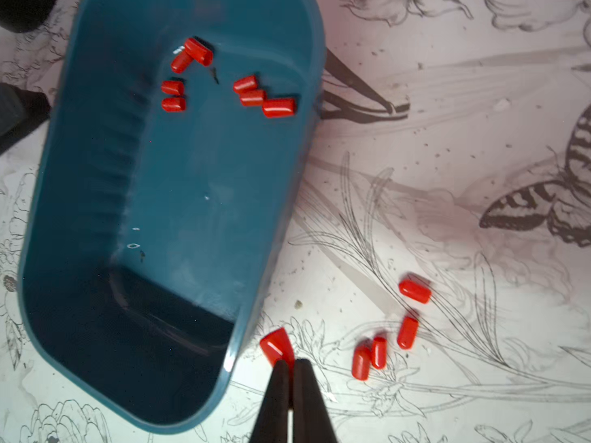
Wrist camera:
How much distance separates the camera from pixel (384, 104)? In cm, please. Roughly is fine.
18 centimetres
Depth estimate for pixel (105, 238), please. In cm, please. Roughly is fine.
22 centimetres
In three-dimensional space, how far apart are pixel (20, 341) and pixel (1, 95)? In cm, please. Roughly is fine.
25 centimetres
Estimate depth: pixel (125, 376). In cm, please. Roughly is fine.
18 centimetres
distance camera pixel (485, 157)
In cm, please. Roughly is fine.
17 centimetres
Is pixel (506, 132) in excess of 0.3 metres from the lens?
no
